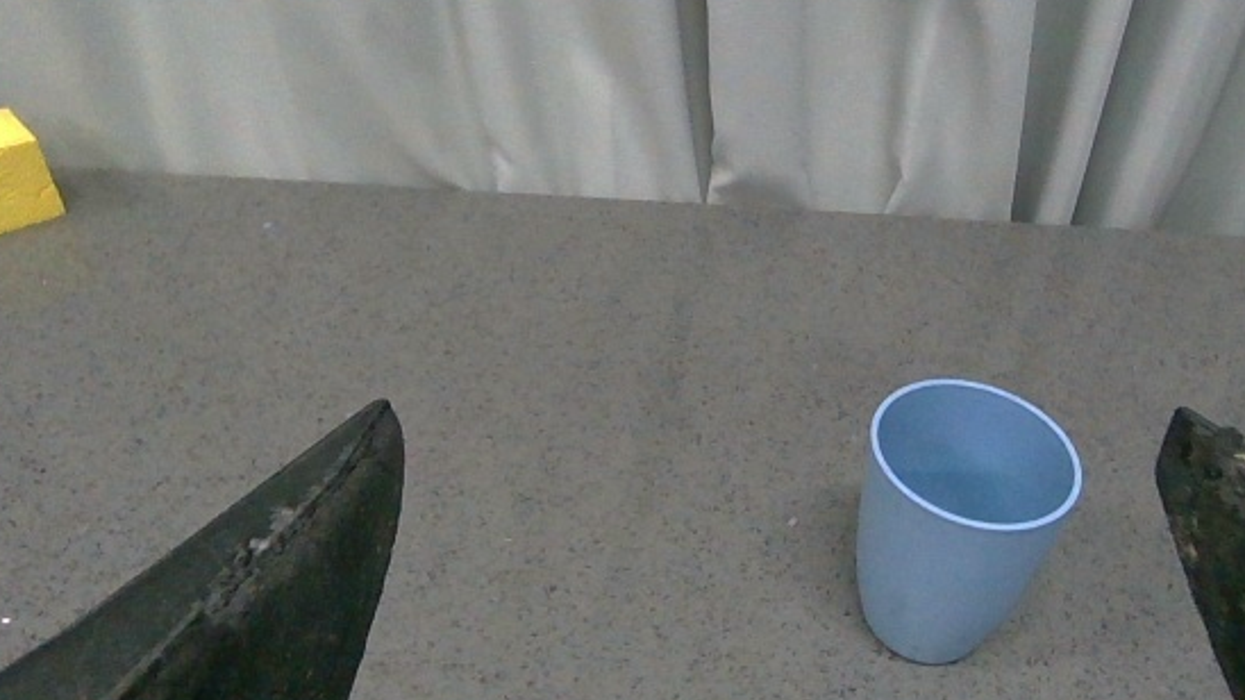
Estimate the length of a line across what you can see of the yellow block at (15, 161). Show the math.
Actual size ~ 8.0 cm
Edges: (15, 114), (15, 230)
Apparent size = 230 - 114 = 116 px
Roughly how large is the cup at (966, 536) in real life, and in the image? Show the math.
Actual size ~ 11.6 cm
Edges: (950, 663), (985, 386)
Apparent size = sqrt((985 - 950)**2 + (663 - 386)**2) = 279 px
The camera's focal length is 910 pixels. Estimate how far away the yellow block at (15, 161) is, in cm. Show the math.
Distance = focal length * actual size / apparent size = 910 * 8.0 / 116 = 62.8 cm
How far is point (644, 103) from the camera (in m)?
0.645
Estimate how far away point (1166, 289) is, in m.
0.648
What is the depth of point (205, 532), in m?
0.075
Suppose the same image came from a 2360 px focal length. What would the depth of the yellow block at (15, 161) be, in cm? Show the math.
Distance = focal length * actual size / apparent size = 2360 * 8.0 / 116 = 162.8 cm
